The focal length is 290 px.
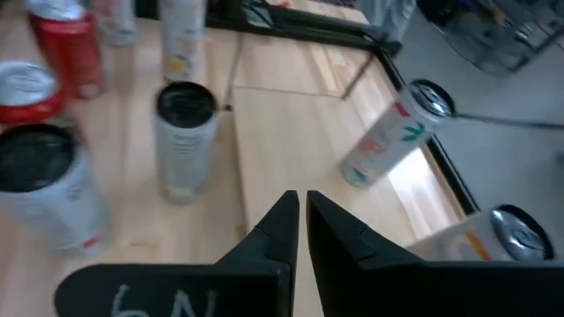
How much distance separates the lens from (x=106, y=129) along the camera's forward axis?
381 millimetres

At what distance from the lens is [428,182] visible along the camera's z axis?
0.513 metres

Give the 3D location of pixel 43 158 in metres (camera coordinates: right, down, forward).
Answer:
(-0.158, 0.001, 0.189)

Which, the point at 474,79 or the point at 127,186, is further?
the point at 474,79

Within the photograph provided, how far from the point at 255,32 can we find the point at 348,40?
22.9cm

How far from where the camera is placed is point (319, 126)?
44.4cm

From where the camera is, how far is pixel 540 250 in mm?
218

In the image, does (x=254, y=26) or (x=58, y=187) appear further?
(x=254, y=26)

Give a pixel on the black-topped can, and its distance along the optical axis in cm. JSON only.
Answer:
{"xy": [184, 137], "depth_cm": 24.5}

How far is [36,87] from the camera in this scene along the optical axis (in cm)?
25.0

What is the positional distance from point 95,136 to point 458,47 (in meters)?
3.413

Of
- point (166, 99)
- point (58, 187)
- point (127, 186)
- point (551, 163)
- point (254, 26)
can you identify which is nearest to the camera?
point (58, 187)

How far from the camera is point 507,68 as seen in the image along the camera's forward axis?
2904mm

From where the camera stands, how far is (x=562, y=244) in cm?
177.6

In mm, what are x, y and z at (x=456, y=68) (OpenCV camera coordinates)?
(1646, -820, 2641)

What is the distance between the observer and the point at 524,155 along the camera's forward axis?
218.2 centimetres

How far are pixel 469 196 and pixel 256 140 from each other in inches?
15.25

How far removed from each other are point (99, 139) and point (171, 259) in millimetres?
186
